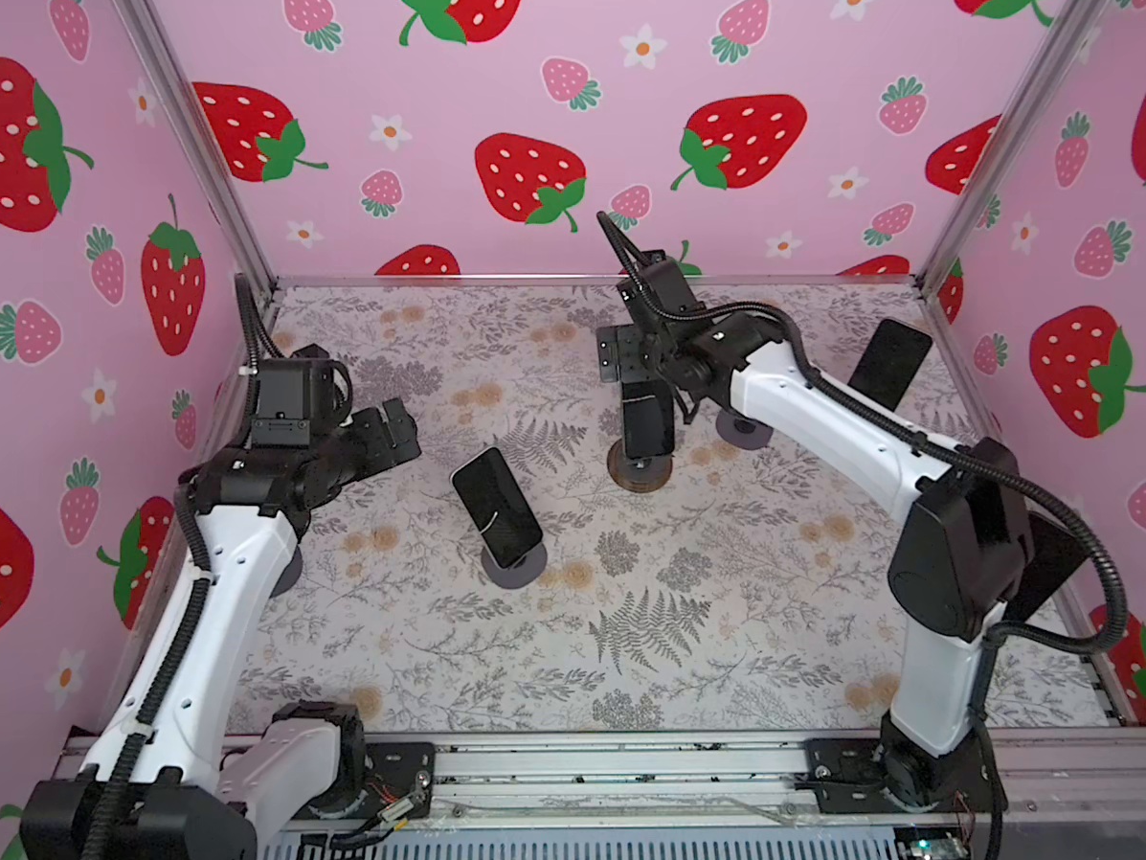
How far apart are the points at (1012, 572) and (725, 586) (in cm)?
40.0
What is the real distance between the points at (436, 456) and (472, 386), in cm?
13.5
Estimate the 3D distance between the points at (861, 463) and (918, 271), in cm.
88.1
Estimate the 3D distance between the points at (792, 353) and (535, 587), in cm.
48.0
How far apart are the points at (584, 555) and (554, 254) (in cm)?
53.9
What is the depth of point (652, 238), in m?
1.204
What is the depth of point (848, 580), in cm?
89.7
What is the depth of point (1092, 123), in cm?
90.2
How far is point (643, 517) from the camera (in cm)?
95.6
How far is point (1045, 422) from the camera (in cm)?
95.5
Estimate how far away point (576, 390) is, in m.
1.095
